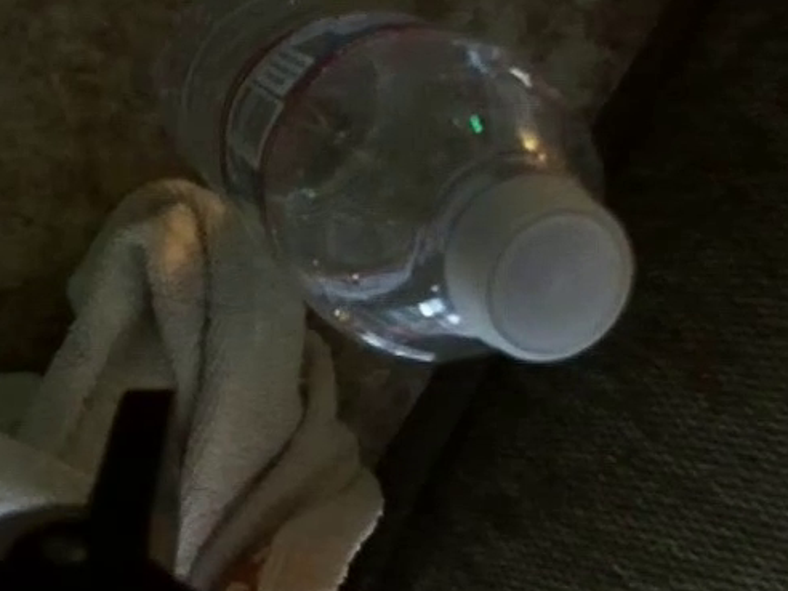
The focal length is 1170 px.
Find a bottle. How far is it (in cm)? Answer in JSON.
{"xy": [394, 148], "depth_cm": 20.7}
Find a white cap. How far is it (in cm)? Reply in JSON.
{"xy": [537, 260], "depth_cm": 18.3}
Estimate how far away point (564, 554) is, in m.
0.342
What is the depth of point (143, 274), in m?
0.320
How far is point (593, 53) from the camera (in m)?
0.386
